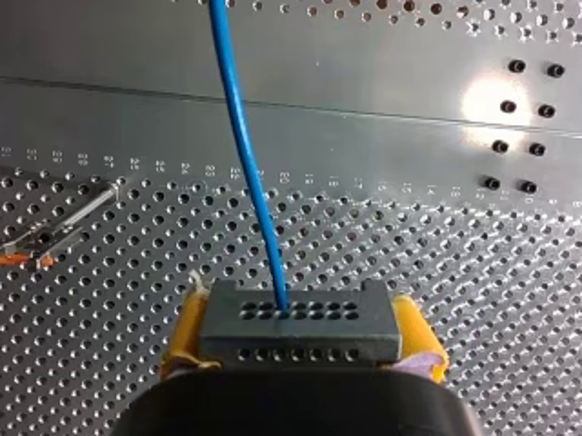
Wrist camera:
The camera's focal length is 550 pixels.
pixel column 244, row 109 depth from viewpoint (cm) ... 42.7
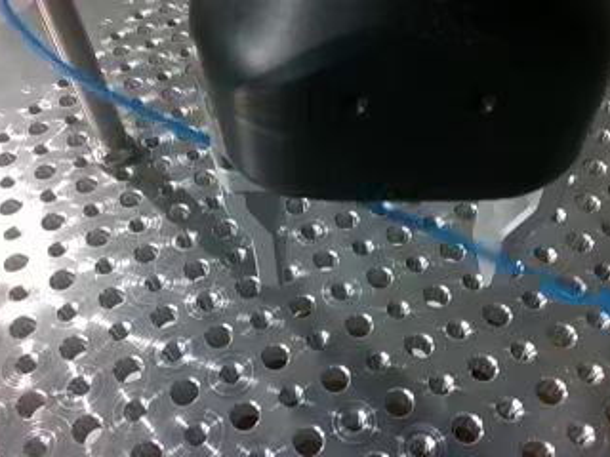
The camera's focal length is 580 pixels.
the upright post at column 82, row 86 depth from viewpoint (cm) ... 21.2
